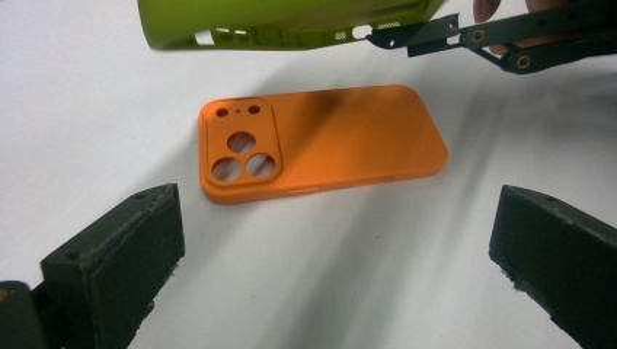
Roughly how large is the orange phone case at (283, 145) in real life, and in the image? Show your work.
Real size ~ 15.0 cm
Edge pixels: (199, 153), (437, 132)
Size in pixels = sqrt((437 - 199)**2 + (153 - 132)**2) = 239 px
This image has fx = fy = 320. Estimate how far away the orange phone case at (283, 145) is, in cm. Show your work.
Depth = focal length * real size / size in pixels = 320 * 15.0 / 239 = 20.1 cm
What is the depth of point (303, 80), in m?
0.242
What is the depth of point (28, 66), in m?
0.231
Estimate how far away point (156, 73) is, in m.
0.236
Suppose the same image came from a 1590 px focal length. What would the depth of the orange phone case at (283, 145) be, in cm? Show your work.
Depth = focal length * real size / size in pixels = 1590 * 15.0 / 239 = 99.8 cm
